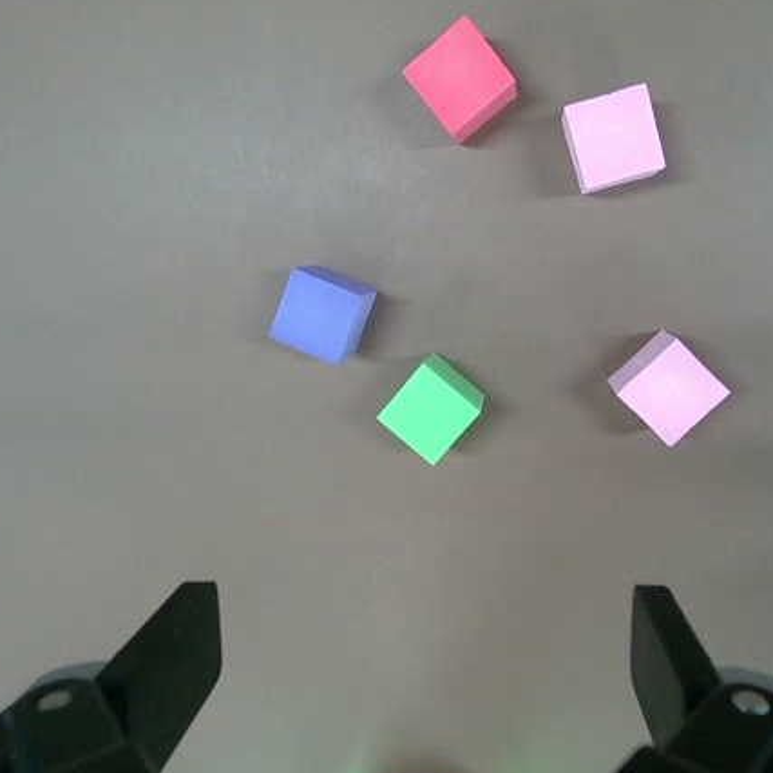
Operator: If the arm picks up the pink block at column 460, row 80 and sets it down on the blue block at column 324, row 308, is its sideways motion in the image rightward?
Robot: No
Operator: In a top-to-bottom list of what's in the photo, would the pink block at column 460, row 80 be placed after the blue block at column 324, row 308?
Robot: No
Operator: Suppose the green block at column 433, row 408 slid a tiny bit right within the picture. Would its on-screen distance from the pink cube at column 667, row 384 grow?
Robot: No
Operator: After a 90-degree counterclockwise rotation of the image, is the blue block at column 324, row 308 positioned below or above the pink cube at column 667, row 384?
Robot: Below
